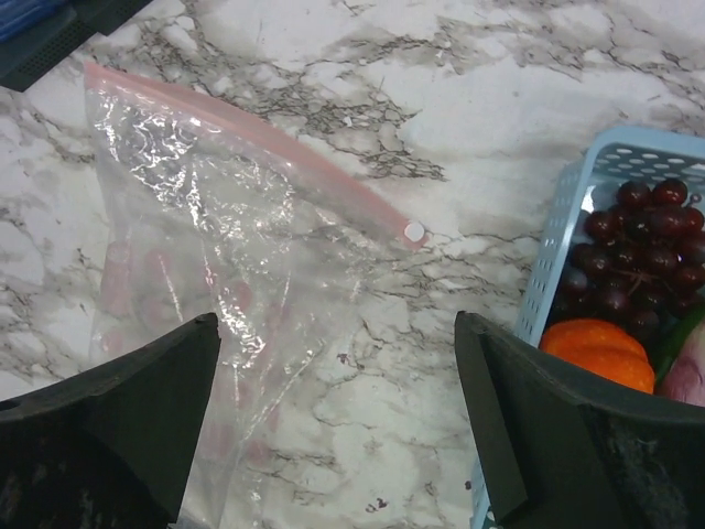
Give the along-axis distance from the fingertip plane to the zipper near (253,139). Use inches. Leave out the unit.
6.1
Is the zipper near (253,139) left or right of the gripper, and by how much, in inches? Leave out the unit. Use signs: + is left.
2.2
